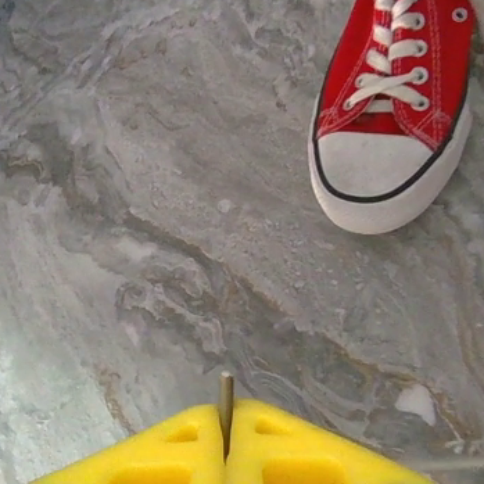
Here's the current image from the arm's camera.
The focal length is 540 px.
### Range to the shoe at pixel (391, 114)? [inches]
12.0 in

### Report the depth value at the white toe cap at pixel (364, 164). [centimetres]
29.7 cm

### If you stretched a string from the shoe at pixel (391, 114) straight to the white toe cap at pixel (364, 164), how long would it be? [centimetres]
3.5 cm

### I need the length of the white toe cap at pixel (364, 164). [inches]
2.2 in

